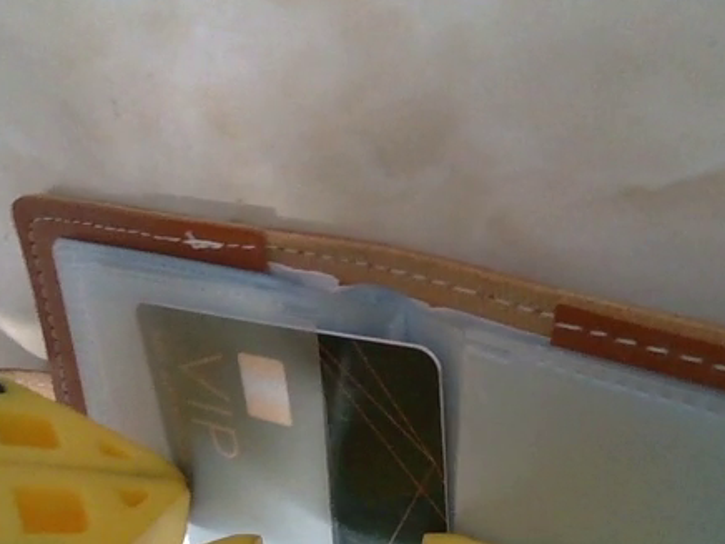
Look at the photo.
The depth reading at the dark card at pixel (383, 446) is 8.9 cm.
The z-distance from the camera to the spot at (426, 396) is 8.4 cm.
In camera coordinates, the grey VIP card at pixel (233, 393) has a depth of 10.3 cm.
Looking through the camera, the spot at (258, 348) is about 9.7 cm away.
